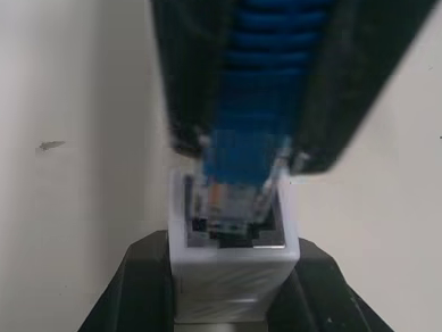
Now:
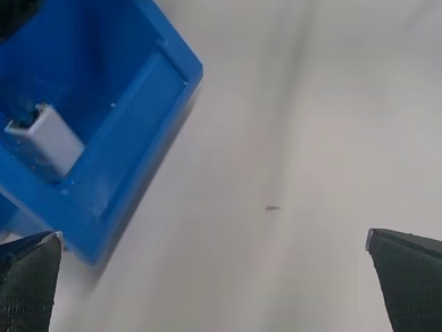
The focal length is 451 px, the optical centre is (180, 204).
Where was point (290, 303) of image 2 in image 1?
hidden
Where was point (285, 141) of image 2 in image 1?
[80, 8]
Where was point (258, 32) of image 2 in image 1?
out of view
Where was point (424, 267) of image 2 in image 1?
on the gripper
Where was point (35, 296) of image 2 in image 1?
on the gripper
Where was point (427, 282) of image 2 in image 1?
on the gripper
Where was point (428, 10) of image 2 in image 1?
out of view
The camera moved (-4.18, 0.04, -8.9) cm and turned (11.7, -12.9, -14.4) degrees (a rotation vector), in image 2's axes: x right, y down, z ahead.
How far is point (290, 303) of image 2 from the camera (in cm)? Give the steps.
Match in image 1: hidden, so can't triangulate
Estimated depth ≈ 18.2 cm
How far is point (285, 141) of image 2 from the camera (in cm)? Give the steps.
Match in image 1: (80, 8)
Lens distortion: small
Corrected for the turn = (80, 8) rotated by (-11.7, 12.9, 14.4) degrees = (222, 106)
Disparity in x = 222 - 285 = -63 px
Pixels from centre = 222 - 180 = 42 px
Depth = (focal length · move right - pixels from centre · move ahead) / disparity = (451 · (-4.18) - 42 · (-8.9)) / (-63) = (-1885.18 - (-373.8)) / (-63) = -1511.38 / (-63) = 24.0 cm
